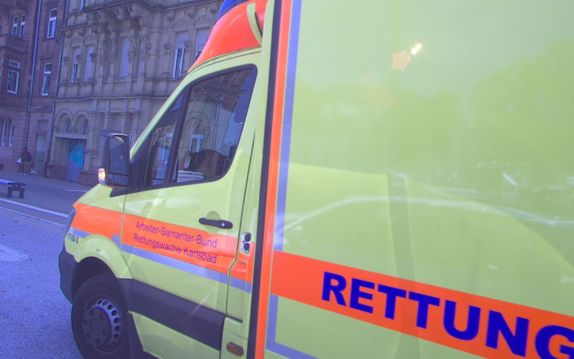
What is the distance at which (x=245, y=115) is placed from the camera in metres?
2.04

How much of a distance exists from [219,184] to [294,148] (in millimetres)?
553

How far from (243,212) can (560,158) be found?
141cm

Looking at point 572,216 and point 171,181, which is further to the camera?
point 171,181

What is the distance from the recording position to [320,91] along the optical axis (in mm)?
1602

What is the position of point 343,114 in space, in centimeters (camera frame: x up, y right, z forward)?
(27, 24, 168)

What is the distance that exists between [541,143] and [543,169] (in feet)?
0.24

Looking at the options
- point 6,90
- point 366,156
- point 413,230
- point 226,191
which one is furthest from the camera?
point 6,90

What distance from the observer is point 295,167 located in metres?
1.75

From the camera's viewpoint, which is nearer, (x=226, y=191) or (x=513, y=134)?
(x=513, y=134)

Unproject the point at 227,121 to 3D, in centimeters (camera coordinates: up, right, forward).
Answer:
(29, -31, 200)

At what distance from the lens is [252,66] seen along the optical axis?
206 cm

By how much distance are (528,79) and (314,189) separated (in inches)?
35.8

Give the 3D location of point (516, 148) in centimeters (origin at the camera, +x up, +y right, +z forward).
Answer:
(10, 80, 134)

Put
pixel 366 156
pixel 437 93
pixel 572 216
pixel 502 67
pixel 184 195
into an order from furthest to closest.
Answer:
1. pixel 184 195
2. pixel 366 156
3. pixel 437 93
4. pixel 502 67
5. pixel 572 216

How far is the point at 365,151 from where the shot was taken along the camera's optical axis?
1.62 m

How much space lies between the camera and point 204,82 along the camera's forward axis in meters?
2.34

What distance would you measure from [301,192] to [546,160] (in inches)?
35.3

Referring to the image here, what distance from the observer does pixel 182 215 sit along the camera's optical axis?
226 centimetres

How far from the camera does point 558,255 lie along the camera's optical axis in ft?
4.02

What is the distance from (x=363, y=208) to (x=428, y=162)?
0.44 metres

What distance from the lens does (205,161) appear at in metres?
2.18

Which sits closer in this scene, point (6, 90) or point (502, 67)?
point (502, 67)
